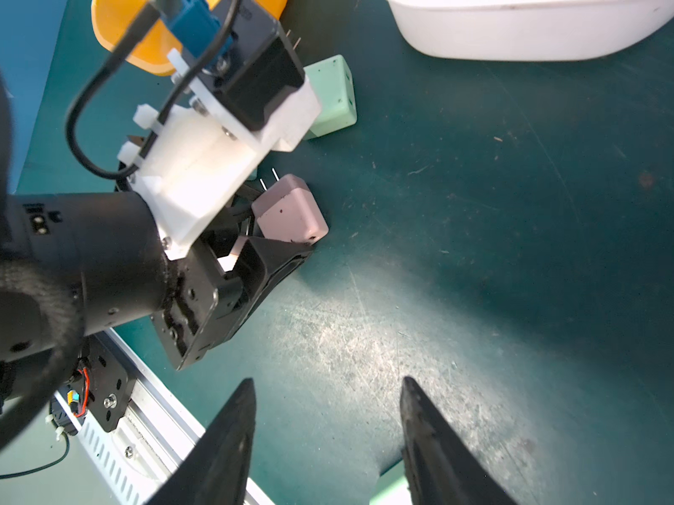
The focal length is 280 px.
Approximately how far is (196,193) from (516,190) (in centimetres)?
17.5

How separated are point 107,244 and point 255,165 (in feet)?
0.198

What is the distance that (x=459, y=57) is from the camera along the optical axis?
0.175 meters

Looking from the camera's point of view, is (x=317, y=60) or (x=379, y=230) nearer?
(x=379, y=230)

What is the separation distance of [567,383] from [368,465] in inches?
5.02

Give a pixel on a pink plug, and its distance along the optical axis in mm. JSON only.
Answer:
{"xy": [291, 212], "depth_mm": 194}

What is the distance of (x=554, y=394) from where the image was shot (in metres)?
0.164

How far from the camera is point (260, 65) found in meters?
0.094

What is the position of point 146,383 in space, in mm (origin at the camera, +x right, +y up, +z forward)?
(-193, -123, 279)

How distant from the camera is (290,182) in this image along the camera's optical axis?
19.5cm

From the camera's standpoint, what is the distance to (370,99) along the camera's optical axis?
0.206 m

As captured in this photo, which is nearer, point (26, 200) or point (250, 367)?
point (26, 200)

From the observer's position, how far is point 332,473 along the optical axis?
207mm

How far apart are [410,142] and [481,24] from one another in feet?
0.225

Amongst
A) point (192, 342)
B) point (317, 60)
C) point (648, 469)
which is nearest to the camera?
point (192, 342)

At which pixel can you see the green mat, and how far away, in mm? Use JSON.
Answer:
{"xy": [530, 262], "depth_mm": 169}

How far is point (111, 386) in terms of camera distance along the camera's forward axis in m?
0.284

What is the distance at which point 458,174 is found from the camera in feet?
0.604

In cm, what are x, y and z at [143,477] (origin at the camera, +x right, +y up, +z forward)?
(-18.9, -20.4, 27.3)
